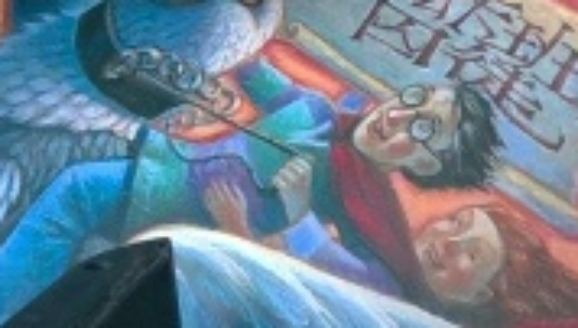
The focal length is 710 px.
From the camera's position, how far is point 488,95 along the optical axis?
96mm

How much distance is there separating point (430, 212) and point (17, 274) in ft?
0.201

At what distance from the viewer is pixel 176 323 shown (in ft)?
0.287

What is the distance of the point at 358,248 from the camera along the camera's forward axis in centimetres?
8.9

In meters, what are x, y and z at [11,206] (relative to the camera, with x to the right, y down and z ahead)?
(-0.042, 0.007, 0.116)

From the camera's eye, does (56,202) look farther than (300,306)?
Yes

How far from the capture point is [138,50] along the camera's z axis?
0.476 ft

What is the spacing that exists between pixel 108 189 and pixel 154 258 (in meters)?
0.043

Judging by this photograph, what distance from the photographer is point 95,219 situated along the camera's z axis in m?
0.111

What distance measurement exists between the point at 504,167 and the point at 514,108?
0.015 metres

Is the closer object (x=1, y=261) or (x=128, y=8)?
(x=1, y=261)

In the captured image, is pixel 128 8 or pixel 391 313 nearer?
pixel 391 313

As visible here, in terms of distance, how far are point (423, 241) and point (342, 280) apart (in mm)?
11

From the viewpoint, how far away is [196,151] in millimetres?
126

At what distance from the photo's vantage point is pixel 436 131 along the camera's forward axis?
0.093m

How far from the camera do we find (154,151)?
13.0 cm

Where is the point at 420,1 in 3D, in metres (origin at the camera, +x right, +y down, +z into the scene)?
(0.023, -0.028, 0.124)

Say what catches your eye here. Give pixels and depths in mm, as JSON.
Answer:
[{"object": "cover", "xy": [375, 248], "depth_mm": 88}]
